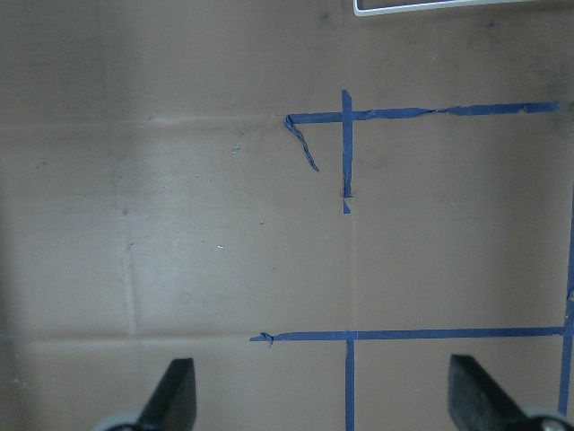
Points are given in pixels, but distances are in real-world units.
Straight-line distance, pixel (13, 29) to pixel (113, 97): 12 cm.
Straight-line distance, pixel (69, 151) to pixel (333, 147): 28 cm.
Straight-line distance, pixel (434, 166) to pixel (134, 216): 33 cm.
